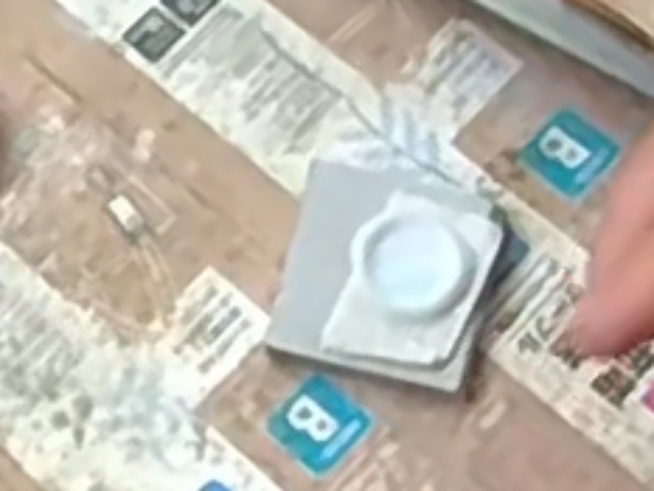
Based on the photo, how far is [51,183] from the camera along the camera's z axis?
0.41 metres

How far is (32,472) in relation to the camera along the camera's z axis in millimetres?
386

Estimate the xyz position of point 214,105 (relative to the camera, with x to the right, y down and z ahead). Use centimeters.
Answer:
(-2.9, -3.7, 42.2)

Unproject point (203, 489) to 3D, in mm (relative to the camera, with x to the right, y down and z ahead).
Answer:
(-29, 58, 380)

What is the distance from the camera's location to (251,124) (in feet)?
1.38

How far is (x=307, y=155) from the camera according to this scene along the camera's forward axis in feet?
1.36

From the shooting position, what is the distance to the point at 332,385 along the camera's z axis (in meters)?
0.39

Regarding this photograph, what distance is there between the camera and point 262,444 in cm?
38.5

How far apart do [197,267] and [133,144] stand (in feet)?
0.13

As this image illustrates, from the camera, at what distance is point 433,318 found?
382mm

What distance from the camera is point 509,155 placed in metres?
0.41

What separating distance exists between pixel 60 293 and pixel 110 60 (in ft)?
0.22

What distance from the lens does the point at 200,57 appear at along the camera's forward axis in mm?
427

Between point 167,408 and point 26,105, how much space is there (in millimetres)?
93

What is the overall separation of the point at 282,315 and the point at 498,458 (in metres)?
0.06

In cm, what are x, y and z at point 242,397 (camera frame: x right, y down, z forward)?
(-2.0, 3.7, 39.0)

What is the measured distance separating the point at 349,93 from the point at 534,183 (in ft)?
0.18

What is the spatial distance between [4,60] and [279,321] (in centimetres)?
10.8
